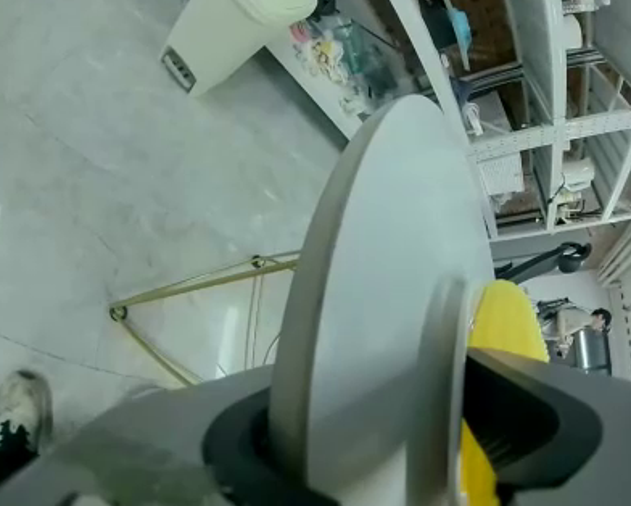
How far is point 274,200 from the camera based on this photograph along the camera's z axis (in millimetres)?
847

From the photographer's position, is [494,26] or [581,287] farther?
[581,287]

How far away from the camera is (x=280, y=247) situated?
2.775ft

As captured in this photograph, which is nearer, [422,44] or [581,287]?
[422,44]

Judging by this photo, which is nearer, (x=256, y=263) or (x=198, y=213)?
(x=198, y=213)

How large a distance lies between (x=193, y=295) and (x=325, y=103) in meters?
0.769

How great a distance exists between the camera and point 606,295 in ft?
7.409

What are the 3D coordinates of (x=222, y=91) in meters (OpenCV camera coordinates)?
(-0.329, -0.504, 0.714)

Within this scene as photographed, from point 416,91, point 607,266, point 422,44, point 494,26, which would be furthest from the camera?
point 607,266

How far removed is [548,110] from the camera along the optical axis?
22.44 inches

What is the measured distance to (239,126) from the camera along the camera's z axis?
75.8cm

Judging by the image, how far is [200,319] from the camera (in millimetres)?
632

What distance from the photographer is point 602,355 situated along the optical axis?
7.320ft

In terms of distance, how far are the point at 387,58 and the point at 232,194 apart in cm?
93.6

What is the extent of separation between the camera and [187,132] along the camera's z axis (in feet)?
2.098

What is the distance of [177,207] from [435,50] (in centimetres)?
90.2

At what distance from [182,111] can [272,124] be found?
1.080ft

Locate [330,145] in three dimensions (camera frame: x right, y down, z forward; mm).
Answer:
(53, -498, 1087)

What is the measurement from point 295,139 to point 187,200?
1.625 feet

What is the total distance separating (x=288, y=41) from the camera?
26.95 inches

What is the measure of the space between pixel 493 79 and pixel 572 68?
0.497 m

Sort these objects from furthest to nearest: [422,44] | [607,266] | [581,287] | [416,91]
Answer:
[581,287], [607,266], [416,91], [422,44]

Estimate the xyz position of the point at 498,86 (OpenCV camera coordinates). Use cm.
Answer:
(96.1, -95.1, 91.1)
